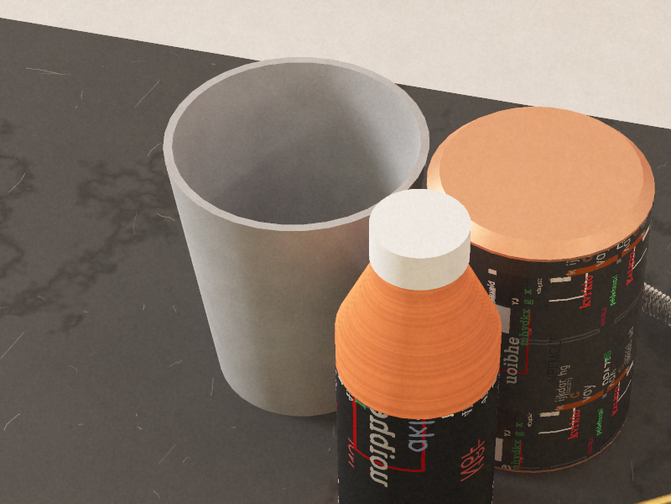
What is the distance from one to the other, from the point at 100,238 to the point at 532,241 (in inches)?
8.87

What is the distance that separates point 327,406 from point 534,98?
4.267 ft

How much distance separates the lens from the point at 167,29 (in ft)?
6.924

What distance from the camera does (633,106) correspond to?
201.3 centimetres

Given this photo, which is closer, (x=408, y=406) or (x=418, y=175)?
(x=408, y=406)

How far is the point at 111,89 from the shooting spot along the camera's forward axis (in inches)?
35.11

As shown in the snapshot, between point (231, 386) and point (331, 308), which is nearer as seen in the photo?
point (331, 308)

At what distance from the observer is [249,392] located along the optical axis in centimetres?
75.6

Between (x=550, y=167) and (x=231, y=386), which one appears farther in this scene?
(x=231, y=386)

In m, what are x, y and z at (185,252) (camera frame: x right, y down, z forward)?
(-0.058, 0.000, 0.819)

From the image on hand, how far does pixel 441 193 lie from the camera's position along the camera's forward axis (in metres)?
0.629

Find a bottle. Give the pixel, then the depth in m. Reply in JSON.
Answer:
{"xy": [417, 362], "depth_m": 0.629}

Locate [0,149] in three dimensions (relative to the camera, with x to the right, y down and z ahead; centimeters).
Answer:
(-13.7, -4.2, 86.5)

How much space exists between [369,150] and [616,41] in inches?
54.10

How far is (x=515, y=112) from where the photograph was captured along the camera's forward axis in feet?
2.316

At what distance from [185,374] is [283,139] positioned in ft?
0.307

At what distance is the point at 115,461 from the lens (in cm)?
74.2

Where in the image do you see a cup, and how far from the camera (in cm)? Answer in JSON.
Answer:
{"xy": [287, 173], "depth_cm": 76.5}

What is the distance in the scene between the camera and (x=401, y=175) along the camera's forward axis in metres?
0.736
